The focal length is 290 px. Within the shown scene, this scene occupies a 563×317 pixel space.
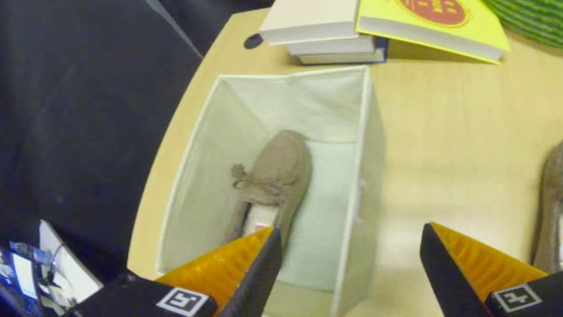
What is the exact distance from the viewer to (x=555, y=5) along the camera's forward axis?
0.228m

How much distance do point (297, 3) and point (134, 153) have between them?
2.322 ft

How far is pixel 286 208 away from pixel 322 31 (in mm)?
306

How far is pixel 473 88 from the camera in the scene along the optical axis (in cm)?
37.2

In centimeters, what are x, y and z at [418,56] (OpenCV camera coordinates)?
(24.2, -21.1, 44.1)

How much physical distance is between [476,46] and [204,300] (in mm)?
498

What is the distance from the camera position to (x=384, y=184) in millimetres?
373

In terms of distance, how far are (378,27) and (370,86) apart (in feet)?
0.610

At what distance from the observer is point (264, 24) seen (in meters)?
0.443

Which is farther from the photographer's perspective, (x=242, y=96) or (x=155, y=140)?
(x=155, y=140)

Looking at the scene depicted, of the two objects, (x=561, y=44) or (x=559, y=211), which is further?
(x=561, y=44)

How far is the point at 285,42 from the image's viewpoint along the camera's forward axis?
450 mm

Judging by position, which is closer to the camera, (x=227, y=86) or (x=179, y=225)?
(x=179, y=225)

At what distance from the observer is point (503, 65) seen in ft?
1.187

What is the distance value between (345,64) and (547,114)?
37.9 cm

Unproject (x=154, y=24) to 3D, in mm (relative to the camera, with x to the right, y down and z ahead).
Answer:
(-439, -460, 765)

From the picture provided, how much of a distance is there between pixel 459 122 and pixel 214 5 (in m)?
0.799

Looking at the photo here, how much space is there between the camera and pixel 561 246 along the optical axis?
0.628 feet

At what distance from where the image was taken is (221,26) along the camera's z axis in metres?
0.845

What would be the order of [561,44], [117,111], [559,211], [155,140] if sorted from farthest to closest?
[155,140], [117,111], [561,44], [559,211]

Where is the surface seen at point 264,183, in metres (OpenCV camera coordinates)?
(-0.023, 0.038, 0.372)

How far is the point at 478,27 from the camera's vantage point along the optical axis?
346 millimetres

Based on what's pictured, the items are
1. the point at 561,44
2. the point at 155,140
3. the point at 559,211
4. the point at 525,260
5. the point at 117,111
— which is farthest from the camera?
the point at 155,140
